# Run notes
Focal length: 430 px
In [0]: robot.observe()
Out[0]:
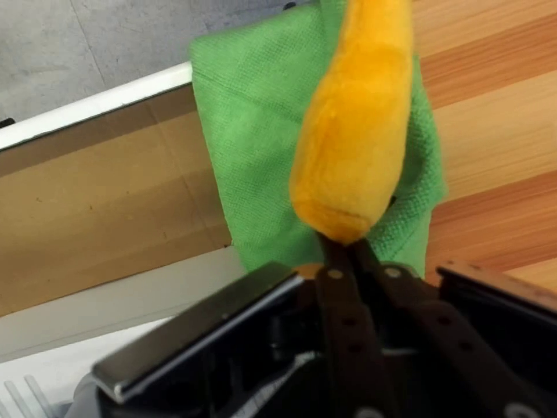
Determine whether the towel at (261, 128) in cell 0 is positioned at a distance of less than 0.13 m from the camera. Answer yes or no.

No.

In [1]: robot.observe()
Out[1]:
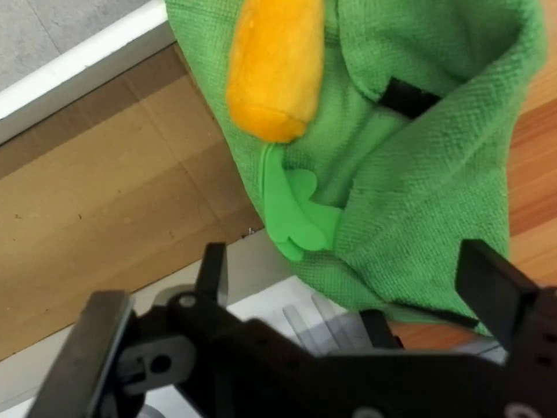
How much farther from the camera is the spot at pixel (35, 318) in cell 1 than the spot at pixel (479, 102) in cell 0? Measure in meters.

0.105

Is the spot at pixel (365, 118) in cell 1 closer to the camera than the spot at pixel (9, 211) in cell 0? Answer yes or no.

Yes.

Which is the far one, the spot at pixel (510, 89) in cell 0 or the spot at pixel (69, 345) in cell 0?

spot at pixel (69, 345) in cell 0

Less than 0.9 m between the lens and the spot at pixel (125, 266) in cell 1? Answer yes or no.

Yes.

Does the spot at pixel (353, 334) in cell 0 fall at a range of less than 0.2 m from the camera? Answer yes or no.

Yes.

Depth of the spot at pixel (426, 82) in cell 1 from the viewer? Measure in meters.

0.195

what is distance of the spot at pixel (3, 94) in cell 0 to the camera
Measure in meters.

0.823

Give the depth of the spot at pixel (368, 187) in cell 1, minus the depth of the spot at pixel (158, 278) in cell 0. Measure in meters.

-0.199

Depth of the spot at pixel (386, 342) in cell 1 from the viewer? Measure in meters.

0.229

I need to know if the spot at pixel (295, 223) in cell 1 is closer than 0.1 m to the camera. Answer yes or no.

No.

